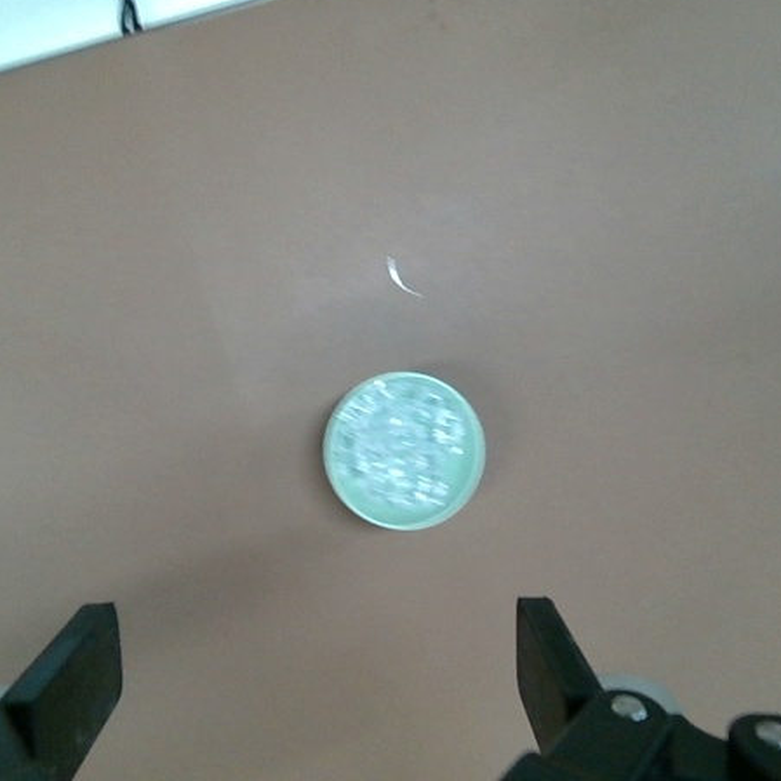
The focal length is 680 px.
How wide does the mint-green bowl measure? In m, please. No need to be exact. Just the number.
0.14

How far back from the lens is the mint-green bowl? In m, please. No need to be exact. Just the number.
0.60

